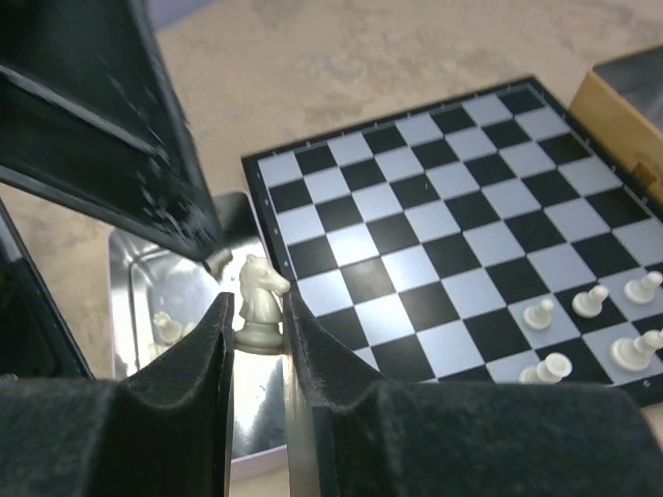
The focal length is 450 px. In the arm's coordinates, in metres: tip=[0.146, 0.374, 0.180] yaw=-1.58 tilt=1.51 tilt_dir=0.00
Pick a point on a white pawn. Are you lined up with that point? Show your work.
White pawn: at (641, 287)
Spot straight below the gripper: (259, 301)
Error right in the picture ≈ 0.215 m
Error up in the picture ≈ 0.069 m
Picture right, in the arm's axes = (cos(yaw), sin(yaw)) = (cos(-1.58), sin(-1.58)) = (-0.009, -1.000)
Picture up, in the arm's axes = (-sin(yaw), cos(yaw)) = (1.000, -0.009)
Move = error right × picture right + error up × picture up = 0.215 × (-0.009, -1.000) + 0.069 × (1.000, -0.009) = (0.067, -0.216) m
Target = tip + move = (0.146, 0.374) + (0.067, -0.216) = (0.213, 0.158) m
Length of the move = √(0.067² + (-0.216)²) = 0.226 m
Lined up (within 0.02 m)? 0.226 ≥ 0.02, so no
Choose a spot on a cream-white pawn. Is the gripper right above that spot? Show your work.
Cream-white pawn: at (589, 299)
Spot straight below the gripper: (259, 301)
Error right in the picture ≈ 0.182 m
Error up in the picture ≈ 0.063 m
Picture right, in the arm's axes = (cos(yaw), sin(yaw)) = (cos(-1.58), sin(-1.58)) = (-0.009, -1.000)
Picture up, in the arm's axes = (-sin(yaw), cos(yaw)) = (1.000, -0.009)
Move = error right × picture right + error up × picture up = 0.182 × (-0.009, -1.000) + 0.063 × (1.000, -0.009) = (0.061, -0.183) m
Target = tip + move = (0.146, 0.374) + (0.061, -0.183) = (0.207, 0.191) m
Length of the move = √(0.061² + (-0.183)²) = 0.193 m
Lined up (within 0.02 m)? 0.193 ≥ 0.02, so no
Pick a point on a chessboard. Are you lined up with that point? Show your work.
Chessboard: at (452, 212)
Spot straight below the gripper: (259, 301)
Error right in the picture ≈ 0.121 m
Error up in the picture ≈ 0.149 m
Picture right, in the arm's axes = (cos(yaw), sin(yaw)) = (cos(-1.58), sin(-1.58)) = (-0.009, -1.000)
Picture up, in the arm's axes = (-sin(yaw), cos(yaw)) = (1.000, -0.009)
Move = error right × picture right + error up × picture up = 0.121 × (-0.009, -1.000) + 0.149 × (1.000, -0.009) = (0.148, -0.122) m
Target = tip + move = (0.146, 0.374) + (0.148, -0.122) = (0.294, 0.252) m
Length of the move = √(0.148² + (-0.122)²) = 0.192 m
Lined up (within 0.02 m)? 0.192 ≥ 0.02, so no
